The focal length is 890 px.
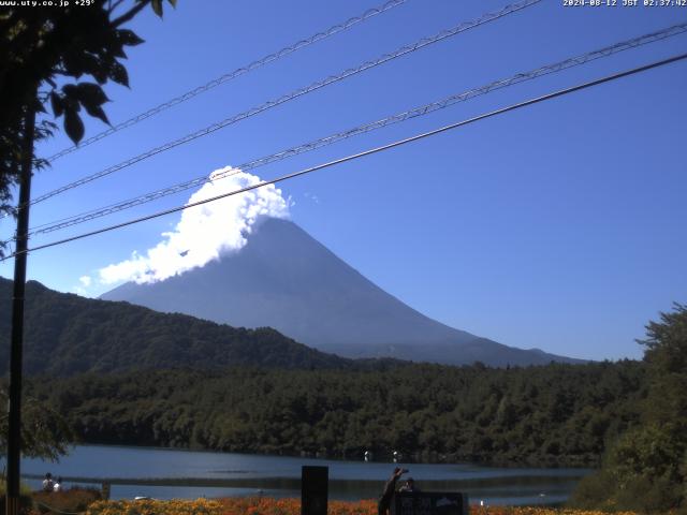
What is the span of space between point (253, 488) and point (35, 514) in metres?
20.9

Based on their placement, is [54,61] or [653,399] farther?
[653,399]

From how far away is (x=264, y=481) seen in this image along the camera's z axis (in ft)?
150

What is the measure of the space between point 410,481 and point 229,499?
5947 mm

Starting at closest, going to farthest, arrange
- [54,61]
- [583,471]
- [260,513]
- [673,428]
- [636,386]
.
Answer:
[54,61]
[260,513]
[673,428]
[583,471]
[636,386]

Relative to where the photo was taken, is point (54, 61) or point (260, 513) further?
point (260, 513)

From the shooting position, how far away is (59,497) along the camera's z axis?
20.5 metres

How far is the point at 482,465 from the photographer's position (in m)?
73.4

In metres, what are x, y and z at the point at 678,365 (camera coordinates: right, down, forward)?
(11.03, 3.55, 29.34)

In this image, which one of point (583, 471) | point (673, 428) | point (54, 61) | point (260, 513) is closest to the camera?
point (54, 61)

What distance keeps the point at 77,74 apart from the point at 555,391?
7768 cm

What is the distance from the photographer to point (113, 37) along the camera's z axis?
4246 millimetres

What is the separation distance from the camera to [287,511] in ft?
57.9

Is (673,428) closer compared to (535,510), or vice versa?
(535,510)

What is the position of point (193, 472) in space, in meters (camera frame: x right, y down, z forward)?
(-8.75, 12.58, 52.16)

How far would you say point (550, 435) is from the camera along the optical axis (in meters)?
75.4

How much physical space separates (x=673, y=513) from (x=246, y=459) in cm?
4895

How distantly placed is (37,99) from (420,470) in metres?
55.5

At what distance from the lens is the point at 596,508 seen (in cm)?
2870

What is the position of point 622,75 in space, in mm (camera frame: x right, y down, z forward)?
(2669, -1743, 8547)

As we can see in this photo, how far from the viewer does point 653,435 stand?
28.5 m

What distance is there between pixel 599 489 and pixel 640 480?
2716 mm

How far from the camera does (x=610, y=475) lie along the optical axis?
30094mm
